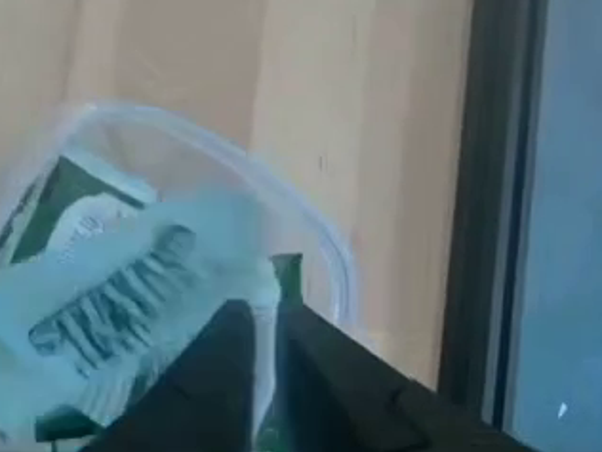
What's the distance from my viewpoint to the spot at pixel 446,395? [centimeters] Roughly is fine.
24 cm

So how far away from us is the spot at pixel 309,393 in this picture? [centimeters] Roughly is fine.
8 cm

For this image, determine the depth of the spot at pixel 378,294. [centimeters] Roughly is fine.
23 cm

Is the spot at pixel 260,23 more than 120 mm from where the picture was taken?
Yes

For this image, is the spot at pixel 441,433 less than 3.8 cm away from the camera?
No

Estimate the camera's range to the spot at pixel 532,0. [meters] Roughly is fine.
0.26 m

